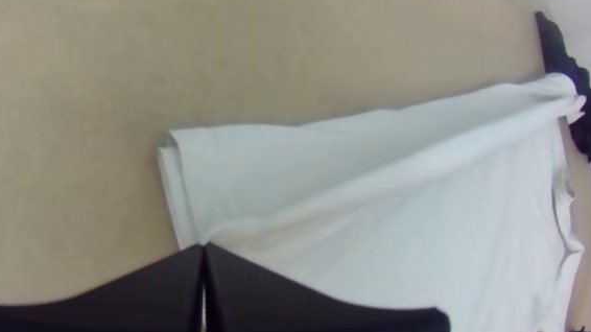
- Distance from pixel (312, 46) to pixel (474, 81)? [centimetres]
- Straight line: 21.8 cm.
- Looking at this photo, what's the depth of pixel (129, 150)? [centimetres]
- I'd say 18.7 cm.
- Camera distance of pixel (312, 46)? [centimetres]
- Roughly 25.9 cm.
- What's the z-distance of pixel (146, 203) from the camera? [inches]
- Roughly 7.4 in from the viewpoint.
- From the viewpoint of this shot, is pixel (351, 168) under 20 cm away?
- No
